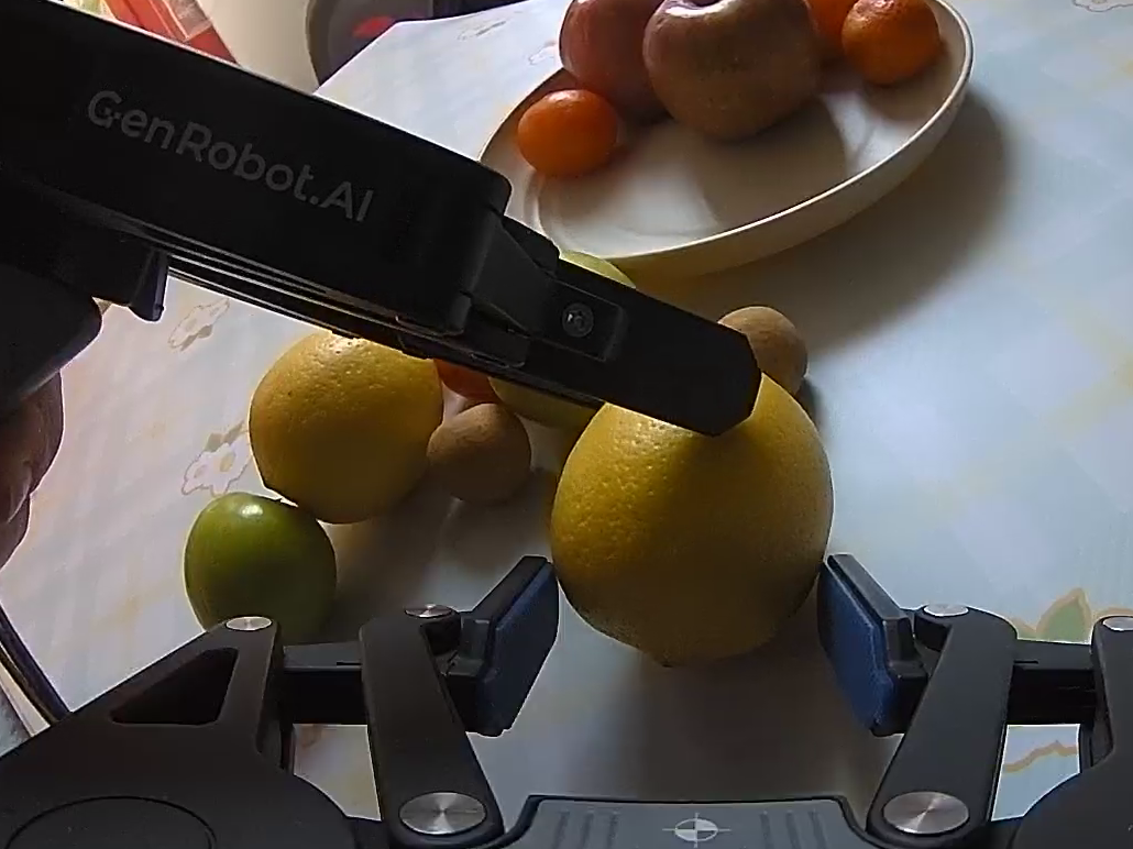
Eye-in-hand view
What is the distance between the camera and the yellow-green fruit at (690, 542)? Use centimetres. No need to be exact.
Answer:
12 centimetres.
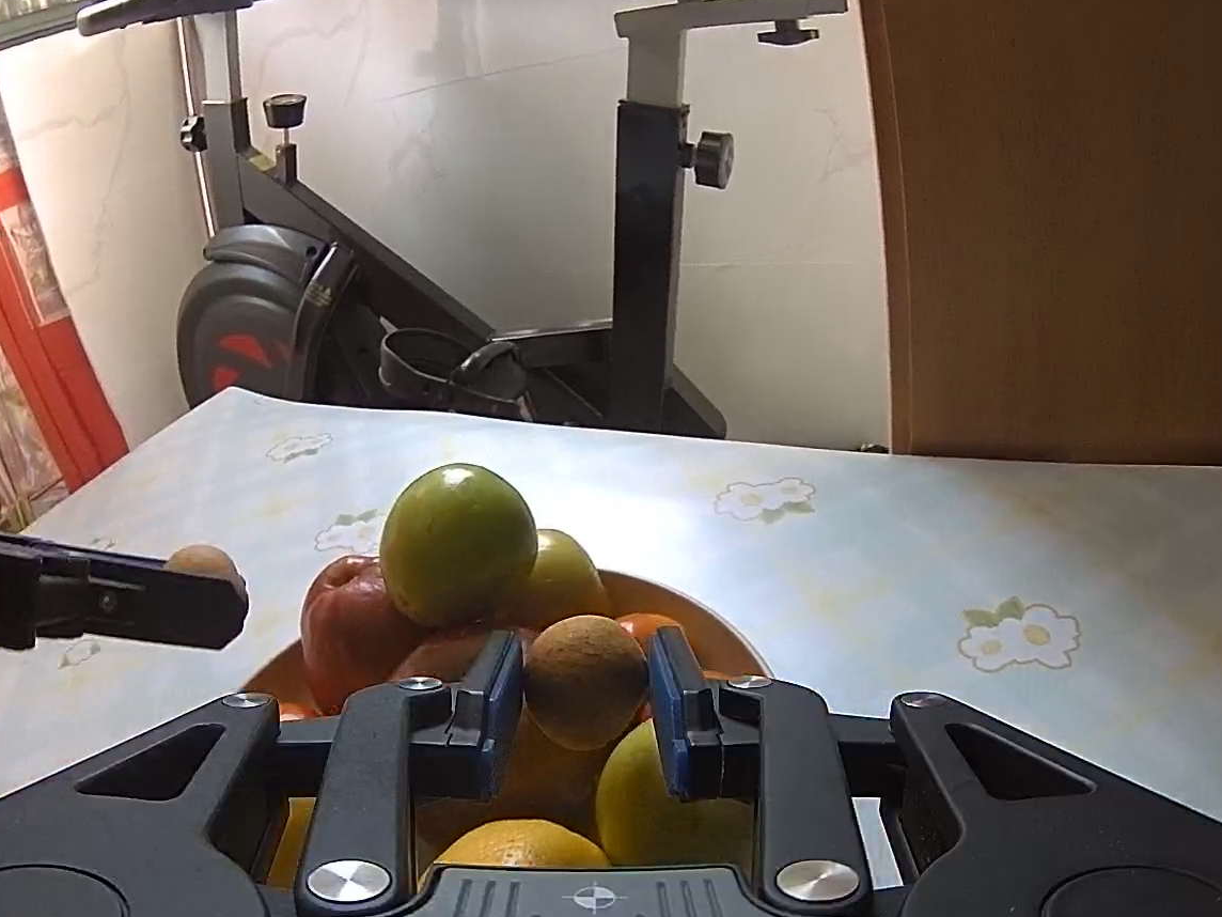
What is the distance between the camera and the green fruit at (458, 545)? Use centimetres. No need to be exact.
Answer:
22 centimetres.
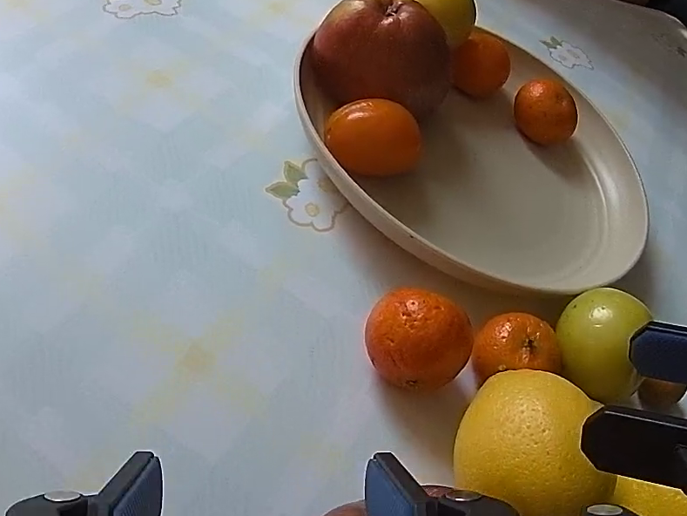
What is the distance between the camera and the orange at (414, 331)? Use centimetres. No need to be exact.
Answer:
22 centimetres.
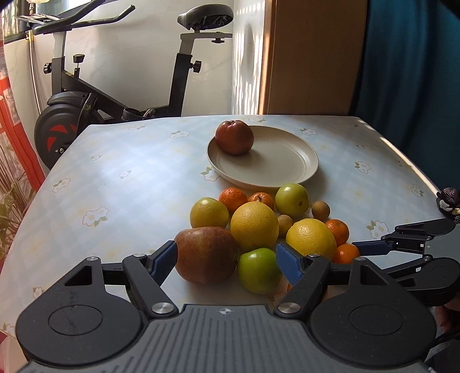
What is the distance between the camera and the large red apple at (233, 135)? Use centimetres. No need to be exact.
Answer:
36 centimetres.
